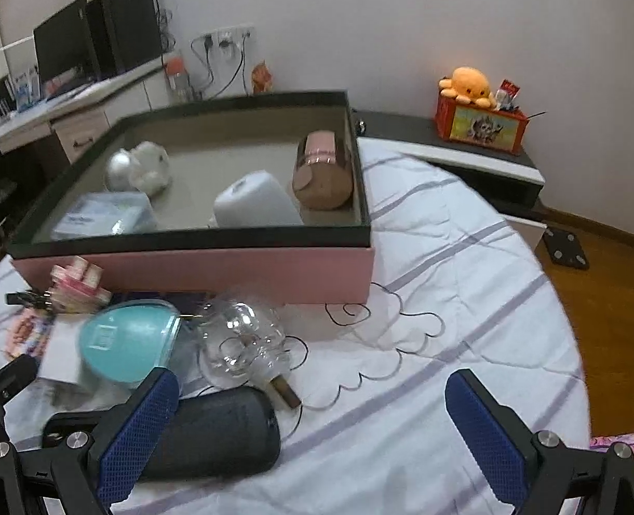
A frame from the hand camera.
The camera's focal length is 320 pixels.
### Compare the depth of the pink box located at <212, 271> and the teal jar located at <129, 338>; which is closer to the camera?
teal jar

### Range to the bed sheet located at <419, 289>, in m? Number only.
0.197

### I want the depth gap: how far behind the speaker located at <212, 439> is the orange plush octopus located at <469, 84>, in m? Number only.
0.766

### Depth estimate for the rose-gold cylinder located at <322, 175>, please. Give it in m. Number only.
0.229

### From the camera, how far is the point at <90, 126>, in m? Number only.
0.852

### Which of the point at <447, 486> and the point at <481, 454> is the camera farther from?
point at <447, 486>

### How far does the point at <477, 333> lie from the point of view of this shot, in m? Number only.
0.172

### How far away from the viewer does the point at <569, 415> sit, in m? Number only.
0.128

